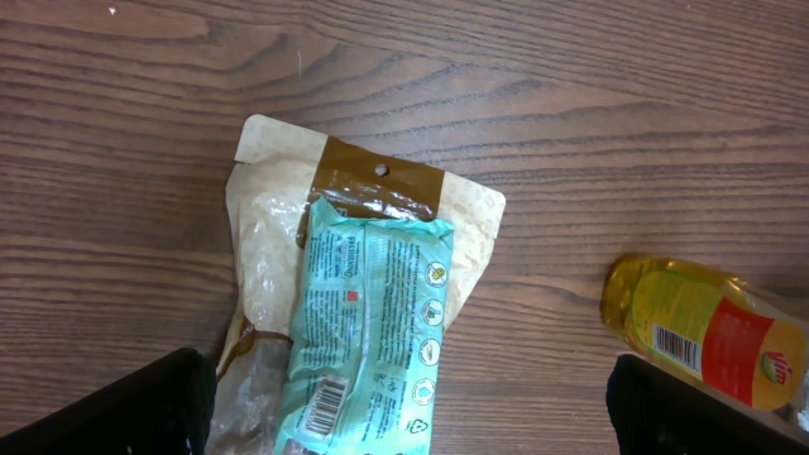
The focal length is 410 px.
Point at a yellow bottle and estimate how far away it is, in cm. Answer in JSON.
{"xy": [687, 314], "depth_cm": 22.1}
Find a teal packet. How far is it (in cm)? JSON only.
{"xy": [374, 272], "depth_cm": 20.0}
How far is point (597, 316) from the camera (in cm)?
27.4
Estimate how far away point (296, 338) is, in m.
0.20
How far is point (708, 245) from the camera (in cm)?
28.1
